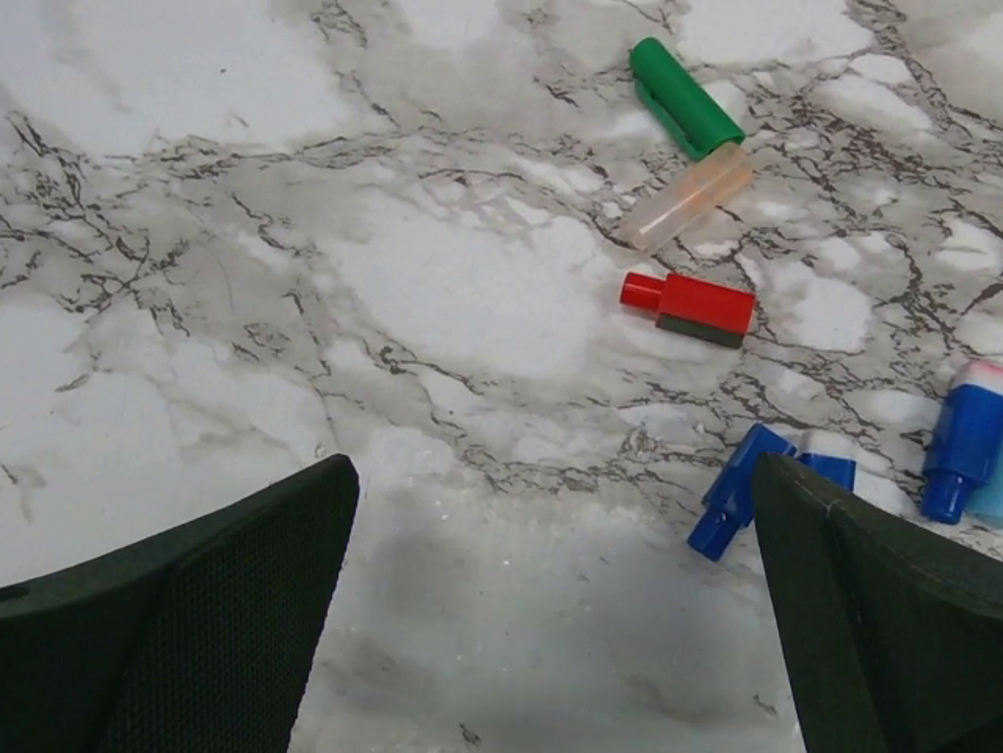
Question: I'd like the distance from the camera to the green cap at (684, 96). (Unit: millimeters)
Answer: 190 mm.

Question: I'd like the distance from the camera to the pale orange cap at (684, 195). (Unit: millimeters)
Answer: 183 mm.

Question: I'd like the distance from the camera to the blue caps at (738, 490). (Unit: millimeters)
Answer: 159 mm.

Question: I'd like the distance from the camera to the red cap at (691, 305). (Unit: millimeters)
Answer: 173 mm.

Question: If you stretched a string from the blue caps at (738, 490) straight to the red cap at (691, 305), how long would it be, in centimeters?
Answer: 4.8 cm.

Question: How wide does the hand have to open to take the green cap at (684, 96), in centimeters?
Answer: 1.4 cm.

